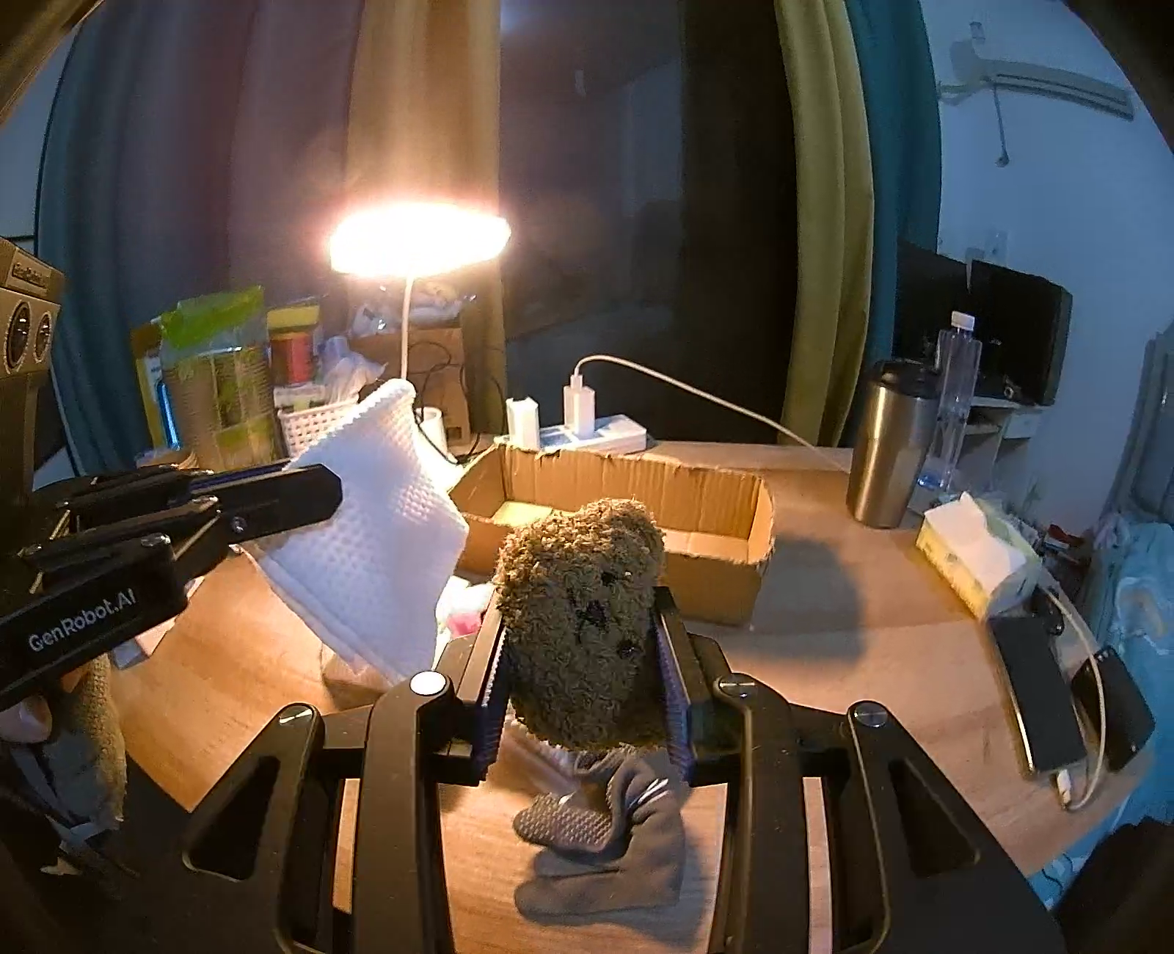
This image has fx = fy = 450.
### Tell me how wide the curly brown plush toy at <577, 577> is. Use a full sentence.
In reality, the curly brown plush toy at <577, 577> is 3.4 cm wide.

